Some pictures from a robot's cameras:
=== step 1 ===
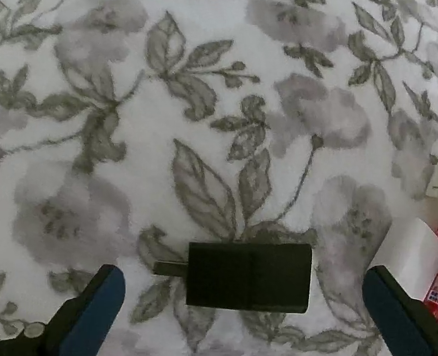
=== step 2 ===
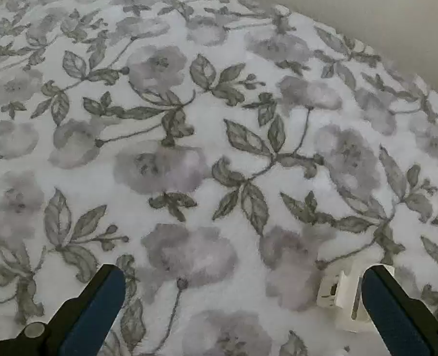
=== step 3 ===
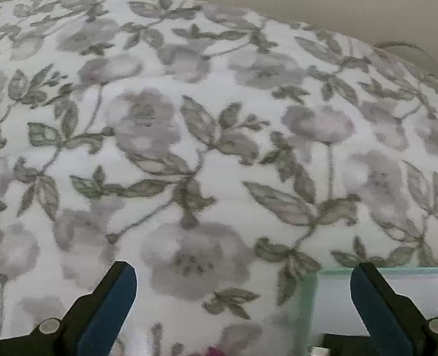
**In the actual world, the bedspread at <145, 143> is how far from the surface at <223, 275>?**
5 inches

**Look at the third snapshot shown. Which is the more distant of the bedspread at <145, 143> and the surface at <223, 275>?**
the bedspread at <145, 143>

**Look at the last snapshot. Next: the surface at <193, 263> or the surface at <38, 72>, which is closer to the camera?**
the surface at <193, 263>

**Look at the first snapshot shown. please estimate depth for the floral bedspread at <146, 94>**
6 inches

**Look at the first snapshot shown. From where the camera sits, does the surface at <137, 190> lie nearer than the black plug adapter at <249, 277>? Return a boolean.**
false

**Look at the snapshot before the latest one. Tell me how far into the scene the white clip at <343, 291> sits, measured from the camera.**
7 inches

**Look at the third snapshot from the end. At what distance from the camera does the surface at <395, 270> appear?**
5 inches

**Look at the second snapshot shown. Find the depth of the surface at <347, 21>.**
14 inches

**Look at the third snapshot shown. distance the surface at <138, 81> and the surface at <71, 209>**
5 inches

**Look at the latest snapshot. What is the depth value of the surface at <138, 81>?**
10 inches

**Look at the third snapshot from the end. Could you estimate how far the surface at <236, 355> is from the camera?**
6 inches

